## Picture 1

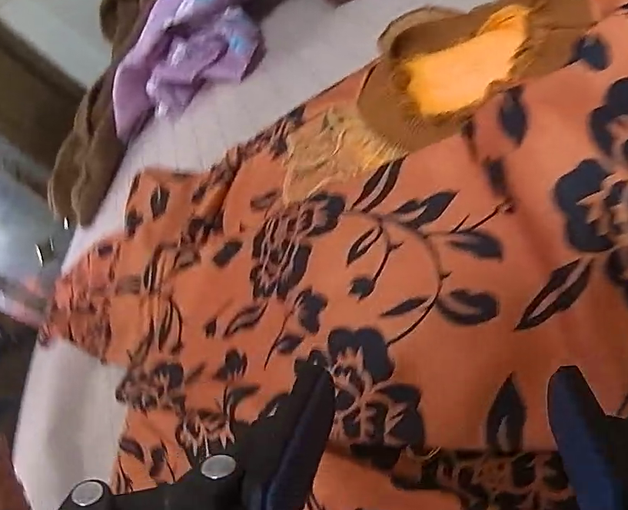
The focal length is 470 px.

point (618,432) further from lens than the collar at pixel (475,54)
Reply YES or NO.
NO
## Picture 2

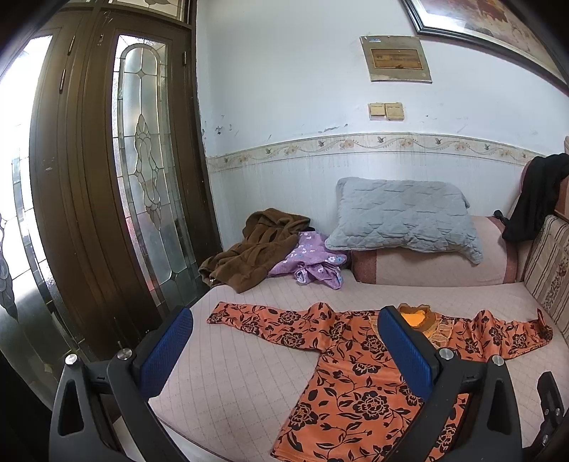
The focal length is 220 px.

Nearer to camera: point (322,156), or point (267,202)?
The nearer to the camera, of point (322,156) and point (267,202), is point (322,156).
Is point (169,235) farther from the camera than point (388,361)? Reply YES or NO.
YES
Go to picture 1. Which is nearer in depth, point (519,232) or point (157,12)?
From the camera's viewpoint, the closer of point (519,232) and point (157,12) is point (519,232).
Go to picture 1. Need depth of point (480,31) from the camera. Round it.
From the lens, point (480,31) is about 24 centimeters away.
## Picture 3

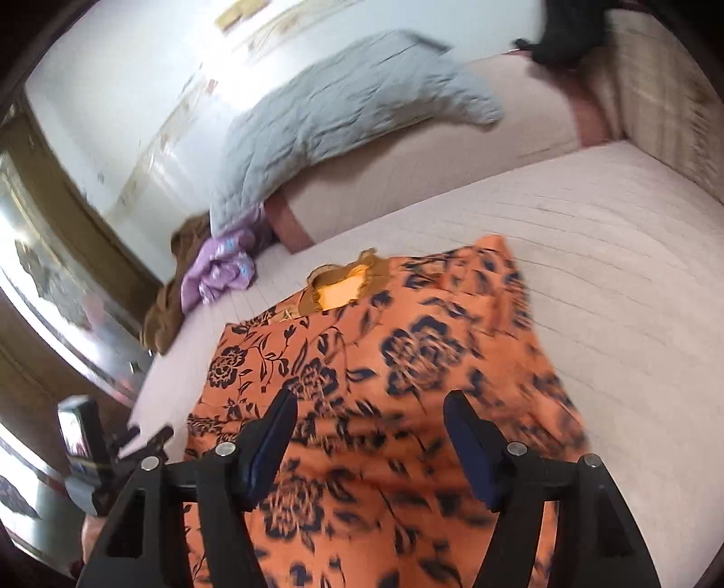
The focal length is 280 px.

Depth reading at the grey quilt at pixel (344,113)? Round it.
Seen from the camera, the grey quilt at pixel (344,113) lies at a depth of 36 centimeters.
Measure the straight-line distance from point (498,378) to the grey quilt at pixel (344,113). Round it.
Point (498,378) and the grey quilt at pixel (344,113) are 44 centimeters apart.
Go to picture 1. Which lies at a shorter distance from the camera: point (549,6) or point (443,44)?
Of point (549,6) and point (443,44), the shallower in depth is point (549,6).
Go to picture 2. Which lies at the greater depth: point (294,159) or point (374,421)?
For point (294,159) versus point (374,421), the deeper object is point (294,159).
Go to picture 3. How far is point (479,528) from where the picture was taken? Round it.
Seen from the camera, point (479,528) lies at a depth of 13 centimeters.
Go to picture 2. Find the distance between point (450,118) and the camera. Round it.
In camera coordinates, point (450,118) has a depth of 69 centimeters.
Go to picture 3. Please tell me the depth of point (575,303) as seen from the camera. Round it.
Point (575,303) appears at a camera distance of 20 centimeters.
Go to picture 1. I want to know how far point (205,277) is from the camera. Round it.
Judging by eye, point (205,277) is 29 centimeters from the camera.
